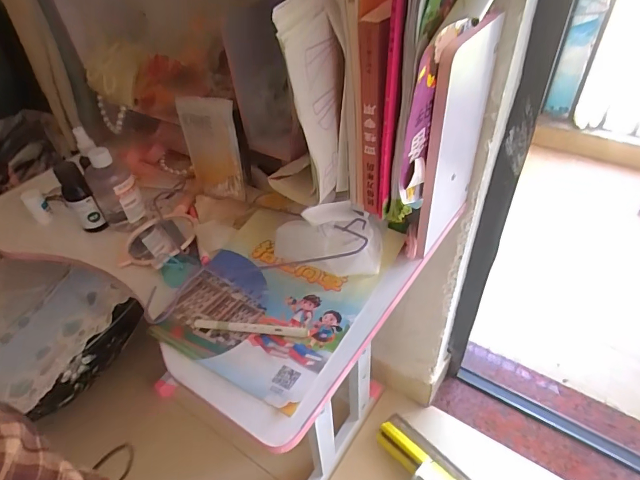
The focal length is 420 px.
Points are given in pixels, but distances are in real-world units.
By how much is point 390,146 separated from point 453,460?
867 millimetres

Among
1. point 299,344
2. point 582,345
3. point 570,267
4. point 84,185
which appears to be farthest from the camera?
point 570,267

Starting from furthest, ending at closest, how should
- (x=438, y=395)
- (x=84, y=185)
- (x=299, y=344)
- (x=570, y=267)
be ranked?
(x=570, y=267) > (x=438, y=395) > (x=84, y=185) > (x=299, y=344)

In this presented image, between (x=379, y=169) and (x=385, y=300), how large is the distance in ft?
0.546

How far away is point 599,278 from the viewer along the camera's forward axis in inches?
60.82

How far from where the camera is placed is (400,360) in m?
1.044

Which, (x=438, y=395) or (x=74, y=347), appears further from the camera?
(x=438, y=395)

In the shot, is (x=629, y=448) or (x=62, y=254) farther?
(x=629, y=448)

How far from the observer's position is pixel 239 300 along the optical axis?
1.764 feet

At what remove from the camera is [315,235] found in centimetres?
52.9

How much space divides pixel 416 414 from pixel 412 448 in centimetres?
12.8

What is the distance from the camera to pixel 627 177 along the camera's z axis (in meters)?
2.005

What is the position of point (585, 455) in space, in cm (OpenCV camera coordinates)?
(62.7, 50.8, 100.0)

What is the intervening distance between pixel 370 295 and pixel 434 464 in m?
0.607

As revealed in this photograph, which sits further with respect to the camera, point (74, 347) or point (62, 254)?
point (74, 347)

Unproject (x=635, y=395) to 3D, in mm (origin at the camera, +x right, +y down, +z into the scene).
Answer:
(851, 420, 1144)

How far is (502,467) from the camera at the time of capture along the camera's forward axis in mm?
977

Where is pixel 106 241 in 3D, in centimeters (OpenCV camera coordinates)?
(-32.8, 0.2, 65.1)

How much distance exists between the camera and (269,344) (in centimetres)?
48.3

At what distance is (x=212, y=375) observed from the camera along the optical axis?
459 mm

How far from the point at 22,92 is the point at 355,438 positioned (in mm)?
1322

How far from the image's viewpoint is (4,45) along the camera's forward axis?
1139 millimetres

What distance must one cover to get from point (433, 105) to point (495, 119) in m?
0.175
